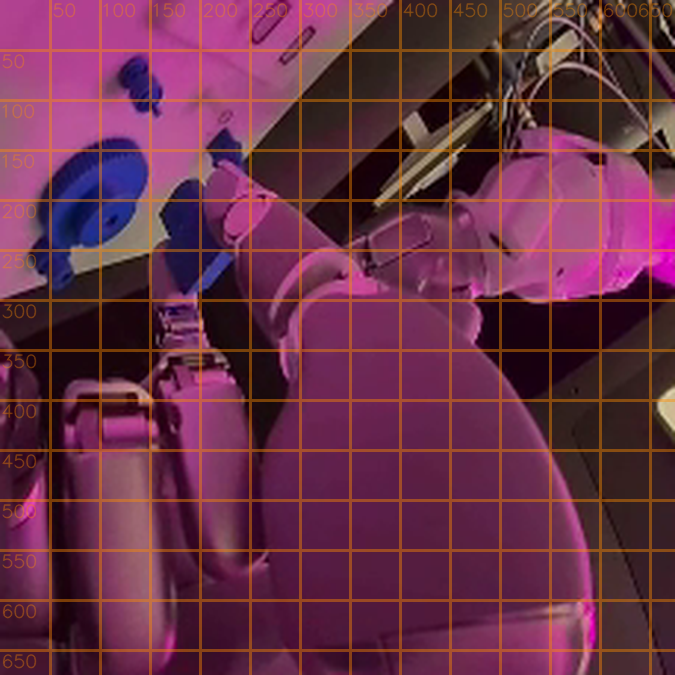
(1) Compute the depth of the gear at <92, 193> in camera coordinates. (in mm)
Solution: 159 mm
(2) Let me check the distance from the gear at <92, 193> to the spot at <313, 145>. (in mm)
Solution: 281 mm
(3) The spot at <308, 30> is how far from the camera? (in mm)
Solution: 191 mm
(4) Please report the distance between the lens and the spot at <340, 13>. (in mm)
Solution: 206 mm
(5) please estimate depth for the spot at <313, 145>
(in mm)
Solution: 402 mm
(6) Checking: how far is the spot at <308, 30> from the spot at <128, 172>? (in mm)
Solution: 113 mm
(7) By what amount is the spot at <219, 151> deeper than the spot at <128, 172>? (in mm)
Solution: 64 mm
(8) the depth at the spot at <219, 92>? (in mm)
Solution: 198 mm
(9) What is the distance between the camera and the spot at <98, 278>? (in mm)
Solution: 293 mm
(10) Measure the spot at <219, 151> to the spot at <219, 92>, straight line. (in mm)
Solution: 40 mm
